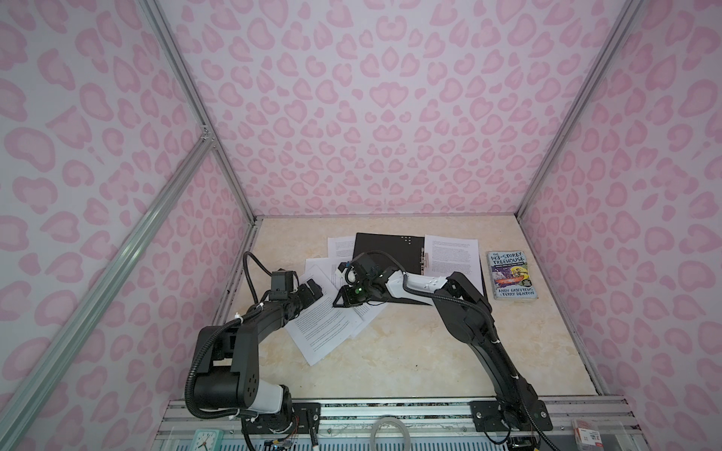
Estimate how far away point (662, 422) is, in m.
0.679
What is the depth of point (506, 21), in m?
0.751
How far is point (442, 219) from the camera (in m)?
1.226
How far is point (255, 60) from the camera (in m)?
0.811
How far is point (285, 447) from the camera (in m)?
0.708
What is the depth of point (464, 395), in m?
0.793
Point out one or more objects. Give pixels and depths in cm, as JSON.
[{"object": "small green clock", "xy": [203, 439], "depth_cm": 70.2}, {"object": "clear plastic tube loop", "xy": [402, 425], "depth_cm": 73.7}, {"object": "diagonal aluminium frame bar", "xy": [165, 198], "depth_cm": 73.2}, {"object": "printed paper sheet back", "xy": [338, 247], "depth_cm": 112.9}]
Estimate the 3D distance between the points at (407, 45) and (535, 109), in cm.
47.0
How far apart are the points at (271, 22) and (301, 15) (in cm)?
8.5
